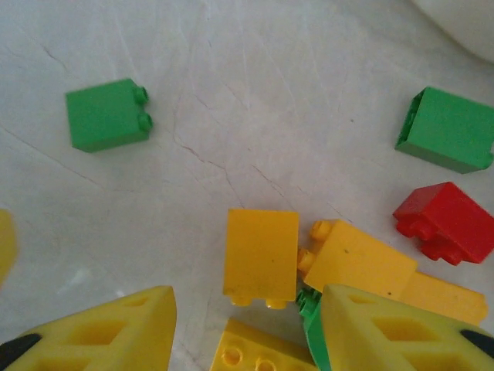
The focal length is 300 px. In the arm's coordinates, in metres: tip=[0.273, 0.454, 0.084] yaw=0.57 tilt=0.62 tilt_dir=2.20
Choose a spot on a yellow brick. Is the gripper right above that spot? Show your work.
Yellow brick: pixel (261, 256)
Going straight down, the gripper lands at: (251, 281)
Gap right in the image ~ 0.004 m
Gap up in the image ~ 0.010 m
Image right, in the arm's axes = (cos(yaw), sin(yaw)) = (cos(0.57), sin(0.57)) = (0.842, 0.540)
Image up, in the arm's axes = (-sin(yaw), cos(yaw)) = (-0.540, 0.842)
Move = gap right * image right + gap up * image up = 0.004 * (0.842, 0.540) + 0.010 * (-0.540, 0.842) = (-0.002, 0.011) m
Target = tip + move = (0.273, 0.454) + (-0.002, 0.011) = (0.271, 0.465) m
Distance to move = sqrt((-0.002)**2 + 0.011**2) = 0.011 m
Lined up (within 0.02 m)? 0.011 < 0.02, so yes
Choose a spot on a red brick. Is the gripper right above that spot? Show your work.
Red brick: pixel (444, 219)
Going straight down, the gripper lands at: (251, 281)
Gap right in the image ~ 0.083 m
Gap up in the image ~ 0.025 m
Image right, in the arm's axes = (cos(yaw), sin(yaw)) = (cos(0.57), sin(0.57)) = (0.842, 0.540)
Image up, in the arm's axes = (-sin(yaw), cos(yaw)) = (-0.540, 0.842)
Move = gap right * image right + gap up * image up = 0.083 * (0.842, 0.540) + 0.025 * (-0.540, 0.842) = (0.056, 0.066) m
Target = tip + move = (0.273, 0.454) + (0.056, 0.066) = (0.329, 0.520) m
Distance to move = sqrt(0.056**2 + 0.066**2) = 0.087 m
Lined up (within 0.02 m)? 0.087 >= 0.02, so no
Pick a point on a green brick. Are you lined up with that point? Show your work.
Green brick: pixel (107, 114)
Going straight down, the gripper lands at: (251, 281)
Gap right in the image ~ -0.077 m
Gap up in the image ~ 0.084 m
Image right, in the arm's axes = (cos(yaw), sin(yaw)) = (cos(0.57), sin(0.57)) = (0.842, 0.540)
Image up, in the arm's axes = (-sin(yaw), cos(yaw)) = (-0.540, 0.842)
Move = gap right * image right + gap up * image up = -0.077 * (0.842, 0.540) + 0.084 * (-0.540, 0.842) = (-0.110, 0.029) m
Target = tip + move = (0.273, 0.454) + (-0.110, 0.029) = (0.163, 0.483) m
Distance to move = sqrt((-0.110)**2 + 0.029**2) = 0.114 m
Lined up (within 0.02 m)? 0.114 >= 0.02, so no
